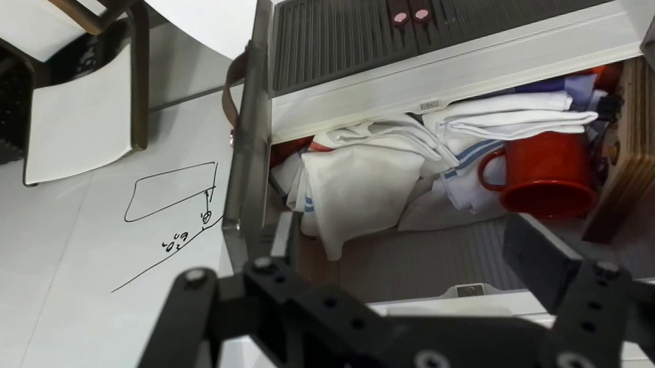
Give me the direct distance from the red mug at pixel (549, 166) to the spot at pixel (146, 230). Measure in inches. around 32.2 inches
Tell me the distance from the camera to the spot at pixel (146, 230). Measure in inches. around 34.3 inches
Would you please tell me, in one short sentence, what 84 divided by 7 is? 84 divided by 7 is 12.
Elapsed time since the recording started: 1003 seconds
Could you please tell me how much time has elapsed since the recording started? 1003 seconds
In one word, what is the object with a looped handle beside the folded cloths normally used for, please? Drinking
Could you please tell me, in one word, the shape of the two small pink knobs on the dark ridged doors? Round
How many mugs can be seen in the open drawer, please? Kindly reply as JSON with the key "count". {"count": 1}
